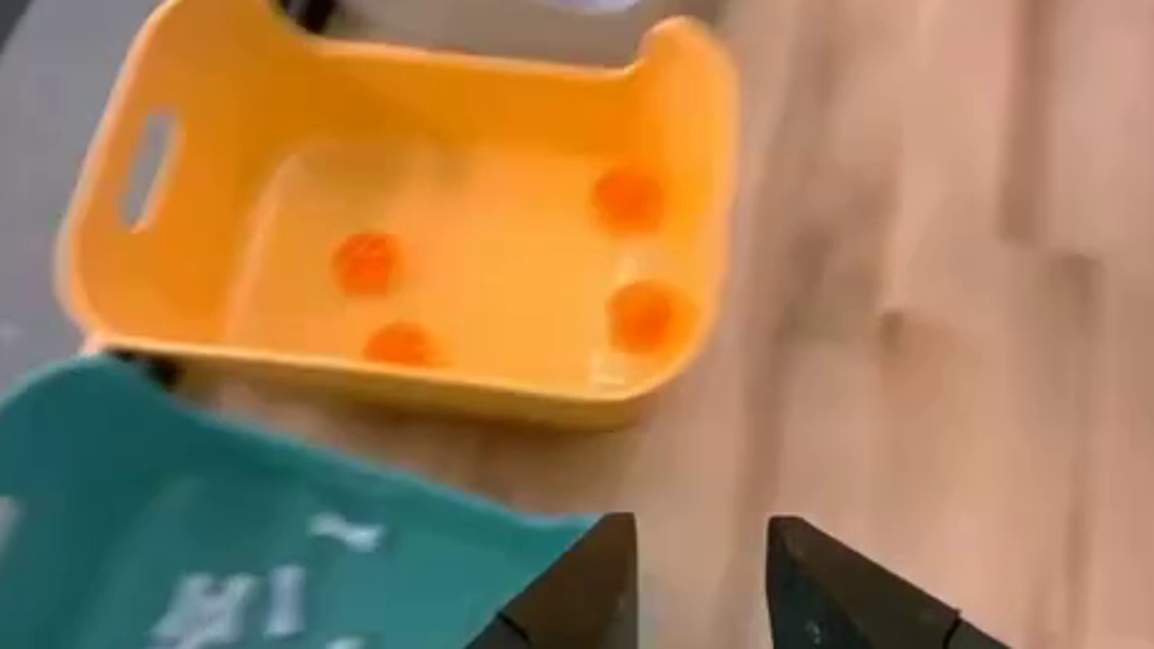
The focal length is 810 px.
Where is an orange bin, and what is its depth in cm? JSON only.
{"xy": [421, 230], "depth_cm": 33.6}
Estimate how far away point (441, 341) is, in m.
0.32
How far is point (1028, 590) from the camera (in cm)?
29.9
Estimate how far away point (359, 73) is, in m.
0.31
